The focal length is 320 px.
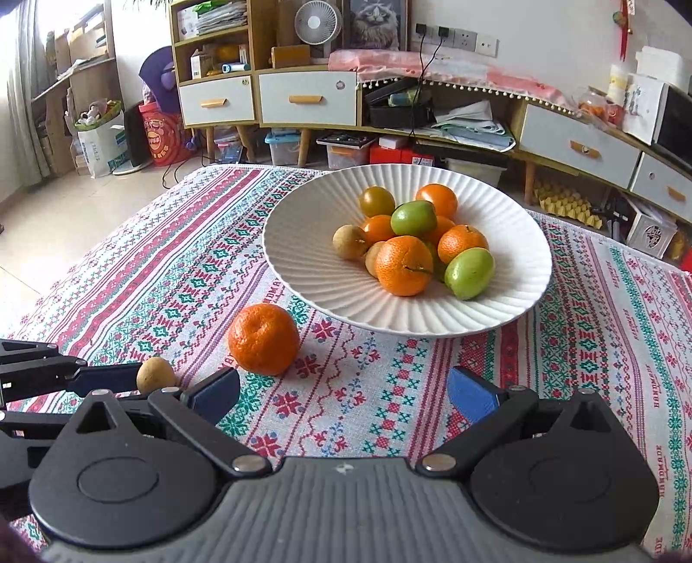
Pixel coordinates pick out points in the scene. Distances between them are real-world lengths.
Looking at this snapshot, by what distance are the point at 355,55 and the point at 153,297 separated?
1009 millimetres

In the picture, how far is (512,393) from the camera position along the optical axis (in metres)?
0.08

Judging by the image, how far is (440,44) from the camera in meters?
0.88

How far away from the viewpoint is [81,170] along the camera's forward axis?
1.45 metres

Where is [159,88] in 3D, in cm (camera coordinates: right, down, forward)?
(-81.4, -91.0, 104.0)

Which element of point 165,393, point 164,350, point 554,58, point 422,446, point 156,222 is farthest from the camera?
point 554,58

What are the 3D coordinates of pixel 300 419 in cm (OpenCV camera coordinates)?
(-2.3, 6.8, 16.5)

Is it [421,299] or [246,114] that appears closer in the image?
[421,299]

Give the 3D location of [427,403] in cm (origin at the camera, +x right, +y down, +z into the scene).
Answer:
(4.6, 6.0, 16.7)

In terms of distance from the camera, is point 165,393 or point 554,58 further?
point 554,58

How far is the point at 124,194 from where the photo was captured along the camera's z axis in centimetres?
116.4

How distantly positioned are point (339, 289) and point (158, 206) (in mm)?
298

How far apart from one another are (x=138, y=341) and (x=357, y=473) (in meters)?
0.21

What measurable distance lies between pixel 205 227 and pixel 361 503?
12.42 inches

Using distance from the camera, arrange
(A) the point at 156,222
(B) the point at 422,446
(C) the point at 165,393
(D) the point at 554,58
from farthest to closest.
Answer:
(D) the point at 554,58
(A) the point at 156,222
(B) the point at 422,446
(C) the point at 165,393

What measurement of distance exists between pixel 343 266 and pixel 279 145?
1106 millimetres

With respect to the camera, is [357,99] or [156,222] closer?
[156,222]

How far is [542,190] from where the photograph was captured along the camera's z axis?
3.326ft

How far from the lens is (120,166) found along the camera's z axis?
1369mm

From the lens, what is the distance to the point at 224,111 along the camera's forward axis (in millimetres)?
1047

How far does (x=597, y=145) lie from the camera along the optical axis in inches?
28.41

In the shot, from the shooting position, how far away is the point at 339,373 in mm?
186

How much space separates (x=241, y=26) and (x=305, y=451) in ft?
4.08
